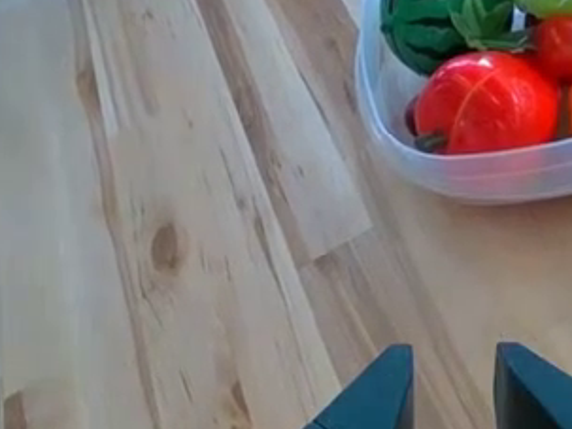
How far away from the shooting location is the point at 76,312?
366 mm

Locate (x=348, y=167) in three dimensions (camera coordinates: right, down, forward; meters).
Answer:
(0.034, -0.025, 0.326)

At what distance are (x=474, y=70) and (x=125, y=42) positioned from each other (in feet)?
1.058

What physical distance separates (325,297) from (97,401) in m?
0.132

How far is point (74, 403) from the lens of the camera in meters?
0.332

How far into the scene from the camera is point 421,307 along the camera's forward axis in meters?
0.265

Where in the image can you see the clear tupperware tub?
(571,161)

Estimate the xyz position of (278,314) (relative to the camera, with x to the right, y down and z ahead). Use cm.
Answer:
(-0.3, 4.9, 30.0)

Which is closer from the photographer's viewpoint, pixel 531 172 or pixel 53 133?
pixel 531 172

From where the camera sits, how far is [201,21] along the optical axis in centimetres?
47.1

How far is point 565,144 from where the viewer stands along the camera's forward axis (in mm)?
232

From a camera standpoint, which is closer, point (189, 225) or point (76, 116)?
point (189, 225)

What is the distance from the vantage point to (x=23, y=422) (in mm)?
342

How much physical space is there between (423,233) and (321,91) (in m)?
0.126

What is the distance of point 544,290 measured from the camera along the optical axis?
0.795ft

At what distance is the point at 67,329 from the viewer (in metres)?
0.363

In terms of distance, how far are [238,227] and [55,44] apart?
0.297 metres

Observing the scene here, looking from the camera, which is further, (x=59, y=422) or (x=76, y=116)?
(x=76, y=116)
